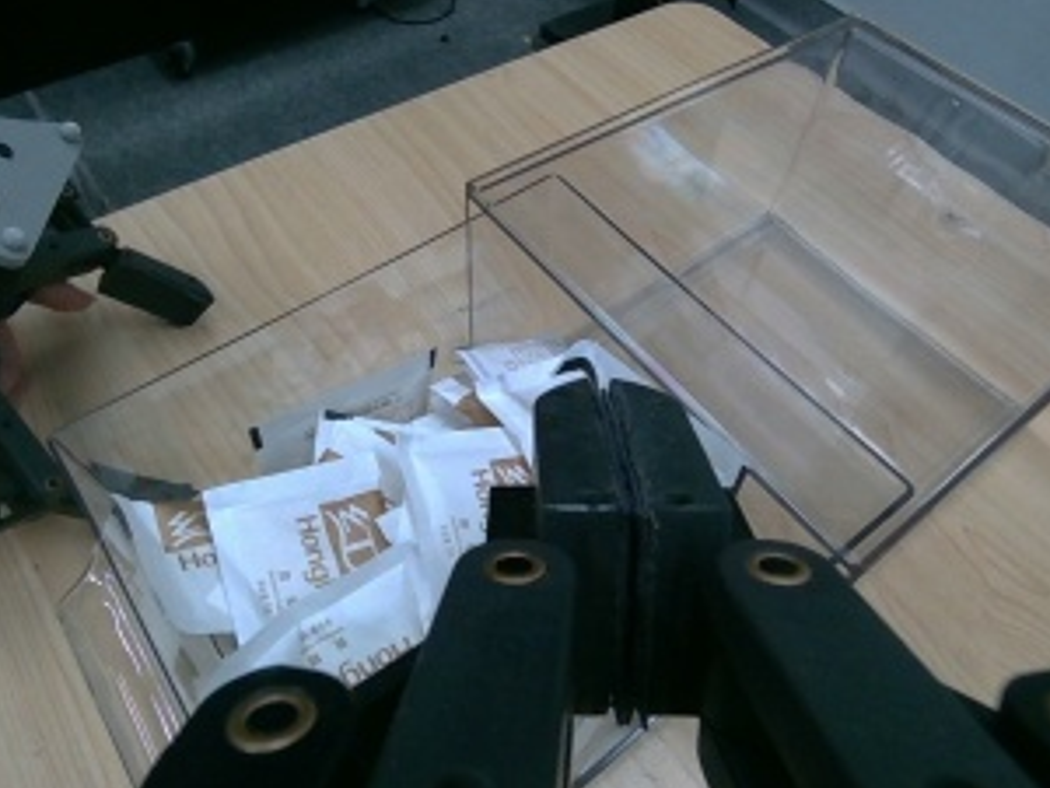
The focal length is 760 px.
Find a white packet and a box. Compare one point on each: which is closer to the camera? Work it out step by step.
White packet: pixel (295, 527), depth ~ 21.4 cm
Box: pixel (855, 257), depth ~ 36.9 cm
Comparison: 21.4 < 36.9
Closer to the camera: white packet
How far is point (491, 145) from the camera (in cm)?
41.4
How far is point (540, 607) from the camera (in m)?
0.067
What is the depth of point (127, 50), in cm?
125.3
